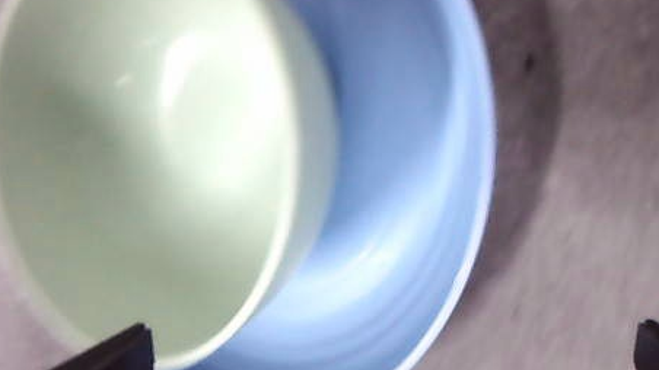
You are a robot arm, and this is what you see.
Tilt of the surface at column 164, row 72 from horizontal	32 deg
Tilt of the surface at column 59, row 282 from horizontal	65 deg
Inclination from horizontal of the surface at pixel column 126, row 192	63 deg
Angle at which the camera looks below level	57 deg
